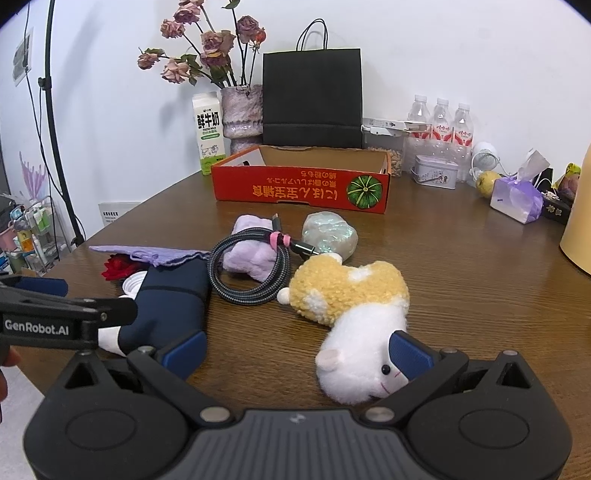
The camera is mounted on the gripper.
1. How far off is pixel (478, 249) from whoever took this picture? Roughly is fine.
I'd say 0.35 metres.
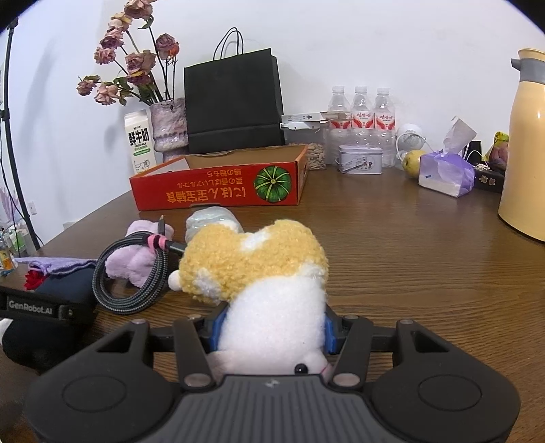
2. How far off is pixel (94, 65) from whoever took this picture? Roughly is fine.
I'd say 0.61 metres.
